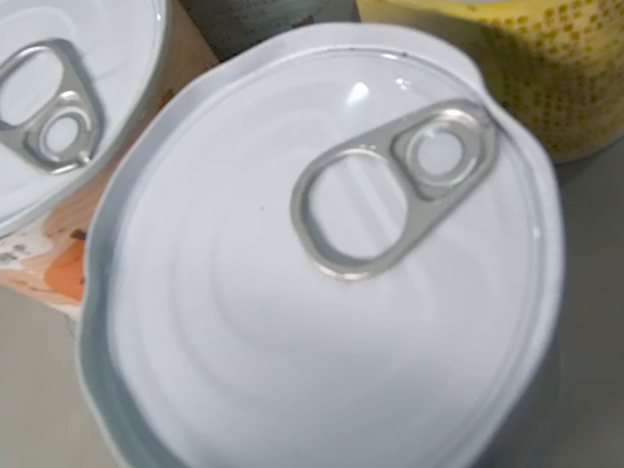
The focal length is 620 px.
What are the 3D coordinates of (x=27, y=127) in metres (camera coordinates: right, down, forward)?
(-0.055, -0.020, 0.124)

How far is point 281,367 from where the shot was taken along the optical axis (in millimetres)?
84

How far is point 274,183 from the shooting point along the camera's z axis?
0.096m

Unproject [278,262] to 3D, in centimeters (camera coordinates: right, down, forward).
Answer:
(-0.5, 0.3, 9.1)

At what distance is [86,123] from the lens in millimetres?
121

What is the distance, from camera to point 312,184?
0.306ft

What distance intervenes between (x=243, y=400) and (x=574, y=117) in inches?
3.62

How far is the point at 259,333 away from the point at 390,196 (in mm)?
25

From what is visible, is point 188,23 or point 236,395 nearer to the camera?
point 236,395

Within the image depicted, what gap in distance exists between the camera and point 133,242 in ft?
0.328

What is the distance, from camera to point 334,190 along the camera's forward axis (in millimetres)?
92

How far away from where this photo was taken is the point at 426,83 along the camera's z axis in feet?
0.304

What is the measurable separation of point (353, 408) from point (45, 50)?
0.315 feet

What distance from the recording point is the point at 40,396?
0.572ft

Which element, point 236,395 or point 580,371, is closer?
point 236,395

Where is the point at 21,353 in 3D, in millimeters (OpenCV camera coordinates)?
(-79, 29, 181)

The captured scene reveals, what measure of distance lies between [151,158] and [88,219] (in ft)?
0.089

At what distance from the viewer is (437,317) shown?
0.262 ft
